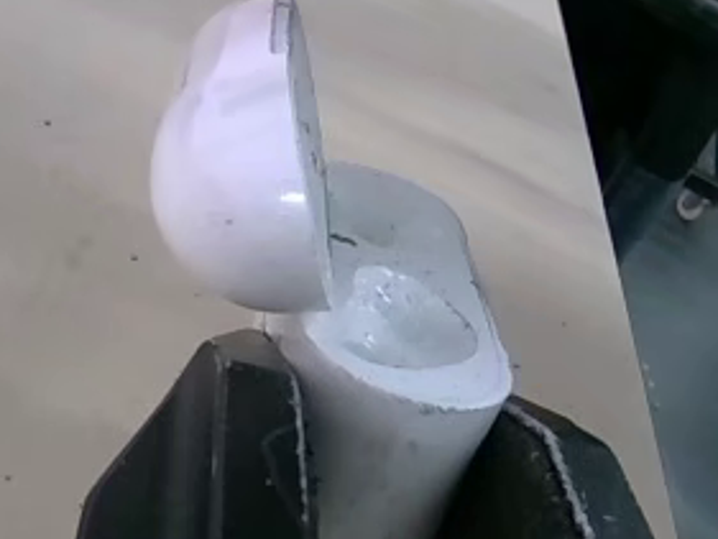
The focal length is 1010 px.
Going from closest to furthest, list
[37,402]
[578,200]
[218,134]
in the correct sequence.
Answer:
1. [218,134]
2. [37,402]
3. [578,200]

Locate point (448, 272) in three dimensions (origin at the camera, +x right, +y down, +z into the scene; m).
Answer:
(0.008, 0.000, 0.094)

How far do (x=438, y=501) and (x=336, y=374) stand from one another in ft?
0.053

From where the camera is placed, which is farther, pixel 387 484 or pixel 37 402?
pixel 37 402

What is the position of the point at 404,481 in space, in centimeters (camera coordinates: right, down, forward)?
(0.4, 1.7, 8.0)

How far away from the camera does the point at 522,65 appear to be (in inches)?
13.91

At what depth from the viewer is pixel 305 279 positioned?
7.8 centimetres

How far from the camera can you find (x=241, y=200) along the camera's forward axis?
75mm

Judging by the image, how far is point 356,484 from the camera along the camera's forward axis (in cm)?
8.0

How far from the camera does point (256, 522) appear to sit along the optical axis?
64 millimetres

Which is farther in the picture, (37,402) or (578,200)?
(578,200)

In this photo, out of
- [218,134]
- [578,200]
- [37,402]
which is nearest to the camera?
[218,134]

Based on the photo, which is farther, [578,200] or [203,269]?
[578,200]

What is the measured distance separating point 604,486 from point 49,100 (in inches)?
7.74

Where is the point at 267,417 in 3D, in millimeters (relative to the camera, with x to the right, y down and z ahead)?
(-7, 11, 72)

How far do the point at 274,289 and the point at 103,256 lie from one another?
0.131 m

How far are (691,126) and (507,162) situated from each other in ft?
1.905

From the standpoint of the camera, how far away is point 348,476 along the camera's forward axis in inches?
3.15

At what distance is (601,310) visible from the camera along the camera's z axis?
0.267 m

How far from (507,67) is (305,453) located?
0.293 m

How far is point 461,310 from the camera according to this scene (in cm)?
8.8

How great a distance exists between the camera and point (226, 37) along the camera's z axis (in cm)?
8.6

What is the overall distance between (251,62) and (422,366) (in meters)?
0.028
